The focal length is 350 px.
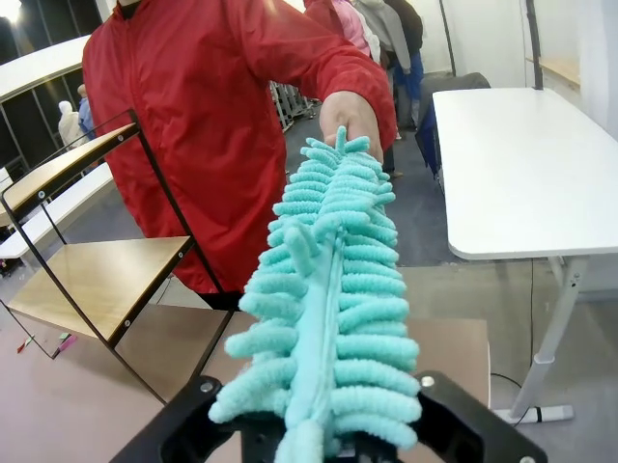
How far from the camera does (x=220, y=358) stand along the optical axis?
1.623ft

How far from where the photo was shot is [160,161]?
0.59m

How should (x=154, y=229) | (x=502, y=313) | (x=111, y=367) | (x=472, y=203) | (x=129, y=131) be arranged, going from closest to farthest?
(x=129, y=131) → (x=111, y=367) → (x=472, y=203) → (x=154, y=229) → (x=502, y=313)

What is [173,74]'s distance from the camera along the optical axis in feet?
1.66

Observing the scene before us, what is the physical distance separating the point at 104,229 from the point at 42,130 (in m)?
4.07

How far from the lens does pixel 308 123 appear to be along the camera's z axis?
14.853 ft

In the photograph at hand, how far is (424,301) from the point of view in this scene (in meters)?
1.57

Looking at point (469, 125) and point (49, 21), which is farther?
point (49, 21)

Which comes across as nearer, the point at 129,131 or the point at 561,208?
the point at 129,131

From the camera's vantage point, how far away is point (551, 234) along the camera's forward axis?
1.675 feet

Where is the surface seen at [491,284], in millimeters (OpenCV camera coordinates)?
(881, 208, 1521)

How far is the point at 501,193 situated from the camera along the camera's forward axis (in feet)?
2.13

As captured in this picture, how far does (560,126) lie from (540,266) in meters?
0.90

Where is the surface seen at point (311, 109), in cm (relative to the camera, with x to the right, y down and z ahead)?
(2.6, -207.2, 518.0)

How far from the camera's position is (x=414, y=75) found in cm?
310.2

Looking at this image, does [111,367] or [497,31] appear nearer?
[111,367]

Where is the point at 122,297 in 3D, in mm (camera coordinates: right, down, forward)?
(-242, 73, 399)

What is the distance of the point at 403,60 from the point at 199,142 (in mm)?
2977

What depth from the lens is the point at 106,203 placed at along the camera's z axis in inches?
152.33

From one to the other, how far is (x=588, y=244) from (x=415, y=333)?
36.2cm

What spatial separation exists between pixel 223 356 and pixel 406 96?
3284 millimetres

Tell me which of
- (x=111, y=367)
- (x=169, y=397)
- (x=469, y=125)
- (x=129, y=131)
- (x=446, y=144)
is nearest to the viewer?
(x=129, y=131)

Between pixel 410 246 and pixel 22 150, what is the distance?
6835mm
